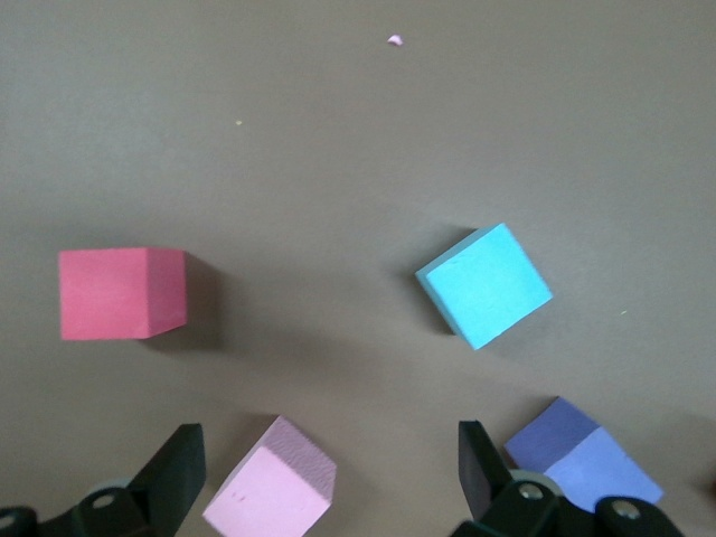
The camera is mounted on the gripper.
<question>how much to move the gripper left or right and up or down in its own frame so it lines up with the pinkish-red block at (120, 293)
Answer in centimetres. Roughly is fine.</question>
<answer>Move the gripper 14 cm left and 3 cm up.</answer>
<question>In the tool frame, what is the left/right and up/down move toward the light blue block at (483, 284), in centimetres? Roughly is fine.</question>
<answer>Aligning the claw with the light blue block at (483, 284) in the gripper frame takes 9 cm right and 4 cm up.</answer>
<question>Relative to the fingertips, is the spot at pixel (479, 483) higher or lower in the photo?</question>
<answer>The spot at pixel (479, 483) is lower in the photo.</answer>
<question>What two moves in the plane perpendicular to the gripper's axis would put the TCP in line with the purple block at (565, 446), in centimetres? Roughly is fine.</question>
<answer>The in-plane displacement from the gripper axis to the purple block at (565, 446) amounts to 15 cm right and 7 cm down.</answer>
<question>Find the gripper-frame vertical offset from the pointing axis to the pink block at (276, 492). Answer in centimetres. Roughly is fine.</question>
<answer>In the gripper's frame, the vertical correction needed to align with the pink block at (276, 492) is 10 cm down.</answer>
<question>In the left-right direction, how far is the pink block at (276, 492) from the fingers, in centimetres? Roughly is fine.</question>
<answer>4 cm left, more or less.</answer>
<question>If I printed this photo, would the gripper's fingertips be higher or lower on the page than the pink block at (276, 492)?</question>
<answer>In the photo, the gripper's fingertips appear higher than the pink block at (276, 492).</answer>
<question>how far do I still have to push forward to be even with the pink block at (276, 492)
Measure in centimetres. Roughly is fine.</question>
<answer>Approx. 11 cm.</answer>
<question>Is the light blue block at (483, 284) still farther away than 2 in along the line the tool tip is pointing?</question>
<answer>Yes.</answer>
